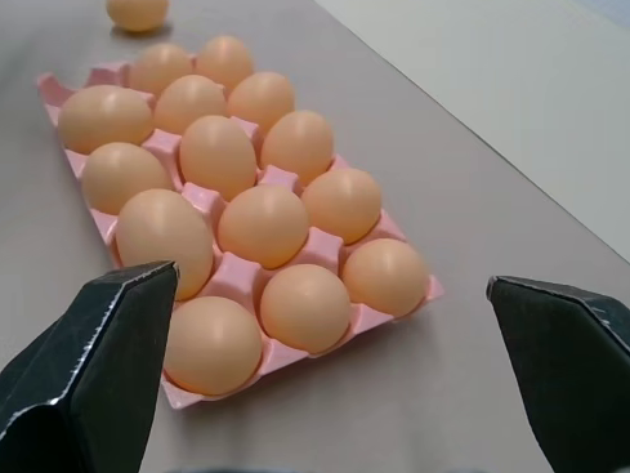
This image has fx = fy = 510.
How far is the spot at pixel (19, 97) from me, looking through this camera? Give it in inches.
13.0 inches
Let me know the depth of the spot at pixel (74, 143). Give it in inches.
10.0 inches
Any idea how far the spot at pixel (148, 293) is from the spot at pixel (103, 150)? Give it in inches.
7.0 inches
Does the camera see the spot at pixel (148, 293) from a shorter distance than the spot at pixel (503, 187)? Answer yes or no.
yes
